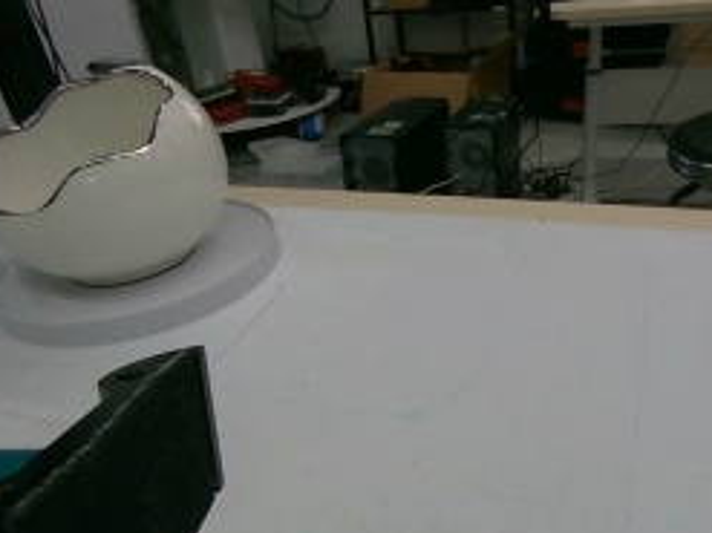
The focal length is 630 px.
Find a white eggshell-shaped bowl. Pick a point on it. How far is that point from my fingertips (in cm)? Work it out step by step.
Where the fingertips would meet: at (495, 381), depth ≈ 11.2 cm
White eggshell-shaped bowl: at (96, 180), depth ≈ 29.6 cm
Forward = object depth − fingertip depth = 29.6 − 11.2 = 18.4 cm
Right of the fingertips ≈ -17.5 cm
Down from the fingertips ≈ -8.5 cm
Distance = √(forward² + right² + down²) = √(18.4² + (-17.5)² + (-8.5)²) = 26.8 cm
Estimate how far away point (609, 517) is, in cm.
21.5
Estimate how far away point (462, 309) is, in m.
0.33
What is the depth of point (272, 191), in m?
0.54
